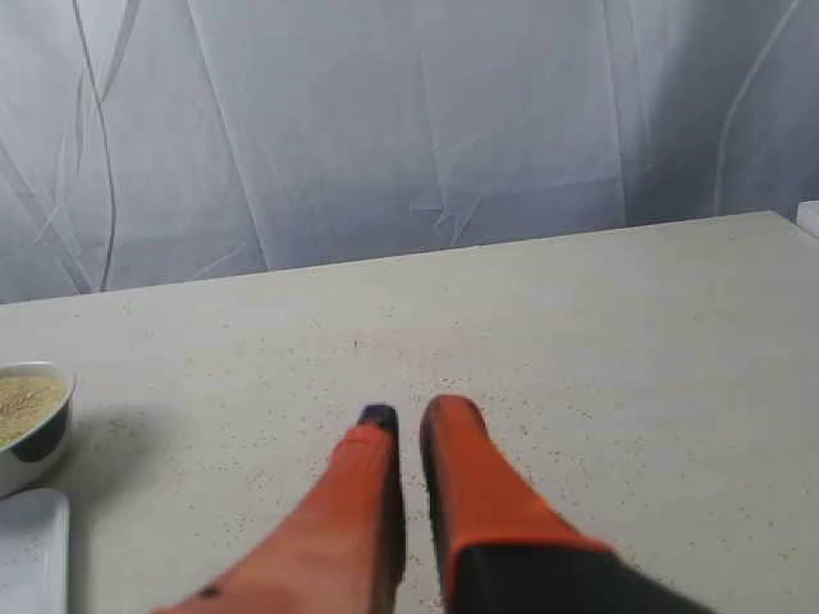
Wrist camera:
Operator: Please estimate how far the bowl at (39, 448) lies ahead of the gripper tips along its pointing axis. Tell me briefly.
Robot: Looks like 0.254 m.
Operator: In which direction and by how much should the end effector translate sideways to align with the bowl? Tell me briefly.
Robot: Just about 0.238 m left.
